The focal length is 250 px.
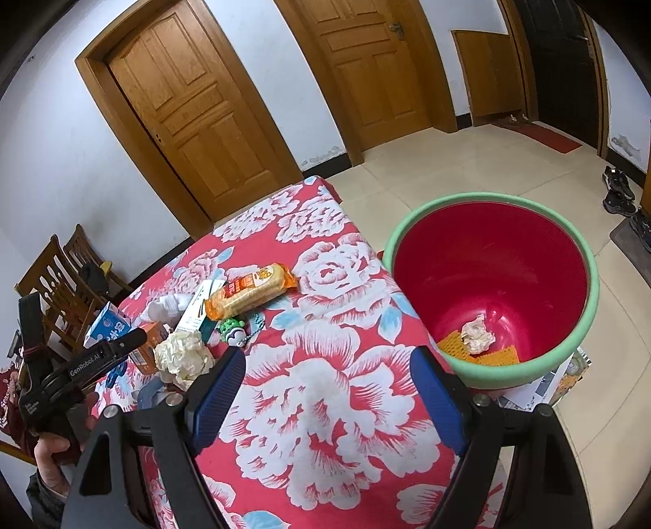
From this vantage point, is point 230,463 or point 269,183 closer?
point 230,463

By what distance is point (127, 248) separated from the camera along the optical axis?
1626 millimetres

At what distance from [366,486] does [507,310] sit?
0.404m

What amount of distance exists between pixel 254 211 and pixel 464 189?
3.711ft

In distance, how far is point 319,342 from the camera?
0.200m

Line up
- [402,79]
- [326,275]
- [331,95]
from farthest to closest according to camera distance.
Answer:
[402,79], [331,95], [326,275]

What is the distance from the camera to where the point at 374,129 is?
169.8 cm

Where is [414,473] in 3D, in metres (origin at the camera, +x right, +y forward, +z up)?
(0.052, 0.109, -0.112)

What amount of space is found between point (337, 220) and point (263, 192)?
70.27 inches

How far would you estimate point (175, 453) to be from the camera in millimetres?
48

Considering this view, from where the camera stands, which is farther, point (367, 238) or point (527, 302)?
point (367, 238)

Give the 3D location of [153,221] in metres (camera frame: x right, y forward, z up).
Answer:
(-1.346, 1.564, 0.480)

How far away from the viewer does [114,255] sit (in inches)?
63.67

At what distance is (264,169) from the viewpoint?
175.9cm

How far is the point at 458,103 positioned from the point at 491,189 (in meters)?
1.045

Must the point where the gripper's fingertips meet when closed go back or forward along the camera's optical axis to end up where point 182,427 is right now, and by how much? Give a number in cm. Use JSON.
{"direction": "back", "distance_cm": 6.7}

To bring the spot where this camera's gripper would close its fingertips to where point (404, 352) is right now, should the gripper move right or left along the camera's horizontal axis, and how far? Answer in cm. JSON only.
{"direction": "right", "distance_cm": 5.4}

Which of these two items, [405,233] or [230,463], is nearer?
[230,463]

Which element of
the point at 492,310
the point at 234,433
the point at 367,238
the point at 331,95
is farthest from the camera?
the point at 331,95

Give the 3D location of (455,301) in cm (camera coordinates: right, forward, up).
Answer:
(23.0, 40.2, -3.3)

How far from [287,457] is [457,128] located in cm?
226.1

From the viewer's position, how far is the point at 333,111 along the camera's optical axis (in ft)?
4.499

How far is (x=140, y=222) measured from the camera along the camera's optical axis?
5.024ft

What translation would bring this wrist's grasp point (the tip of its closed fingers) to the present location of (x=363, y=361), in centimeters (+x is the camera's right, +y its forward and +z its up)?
(2.6, 4.4, -2.1)

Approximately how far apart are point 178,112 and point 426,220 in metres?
1.950

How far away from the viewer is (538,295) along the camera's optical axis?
277mm

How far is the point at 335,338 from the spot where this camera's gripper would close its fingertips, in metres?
0.068
